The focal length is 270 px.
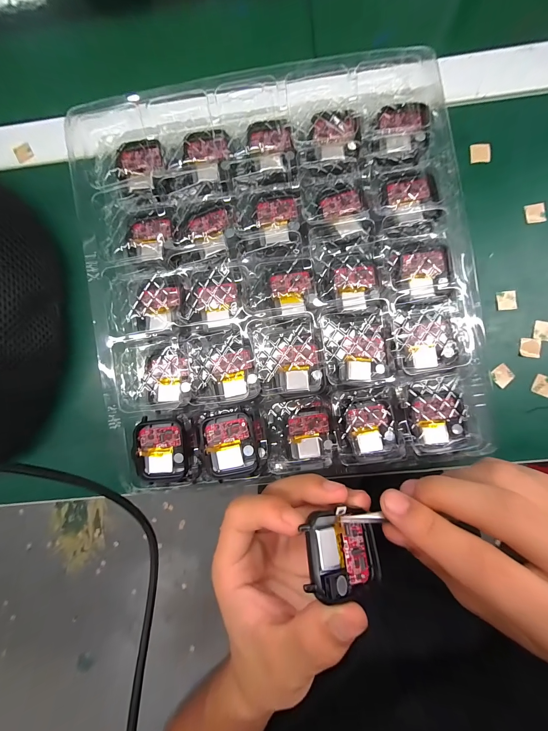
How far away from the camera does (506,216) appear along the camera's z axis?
219mm

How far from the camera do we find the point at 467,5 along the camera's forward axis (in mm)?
476

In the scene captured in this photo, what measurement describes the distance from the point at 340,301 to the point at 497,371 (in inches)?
5.62

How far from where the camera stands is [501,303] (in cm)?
21.6

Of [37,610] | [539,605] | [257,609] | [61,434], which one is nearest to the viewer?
[539,605]

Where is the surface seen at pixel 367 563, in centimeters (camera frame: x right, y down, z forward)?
(4.8, 10.3, 13.9)

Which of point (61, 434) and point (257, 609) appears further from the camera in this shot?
point (61, 434)

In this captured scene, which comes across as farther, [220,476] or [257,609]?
[220,476]

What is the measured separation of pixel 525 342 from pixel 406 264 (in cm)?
12.0

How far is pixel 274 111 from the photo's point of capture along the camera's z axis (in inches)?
7.55

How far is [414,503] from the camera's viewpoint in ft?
0.437

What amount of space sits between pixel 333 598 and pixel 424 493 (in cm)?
6.6

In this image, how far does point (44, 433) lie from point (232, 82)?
0.995ft

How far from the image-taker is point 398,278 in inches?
7.71

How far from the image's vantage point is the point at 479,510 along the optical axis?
11.8cm

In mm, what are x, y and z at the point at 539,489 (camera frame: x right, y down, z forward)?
(127, 59, 128)

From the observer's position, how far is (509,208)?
220mm

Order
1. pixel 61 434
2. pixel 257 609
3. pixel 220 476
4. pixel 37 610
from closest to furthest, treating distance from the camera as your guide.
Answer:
1. pixel 257 609
2. pixel 220 476
3. pixel 61 434
4. pixel 37 610

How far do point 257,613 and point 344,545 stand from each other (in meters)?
0.064

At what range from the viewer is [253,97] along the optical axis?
0.192m

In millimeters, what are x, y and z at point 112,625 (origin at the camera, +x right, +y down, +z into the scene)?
(-572, 920, 945)

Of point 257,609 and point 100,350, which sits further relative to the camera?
point 100,350

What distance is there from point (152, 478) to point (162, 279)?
14.6cm
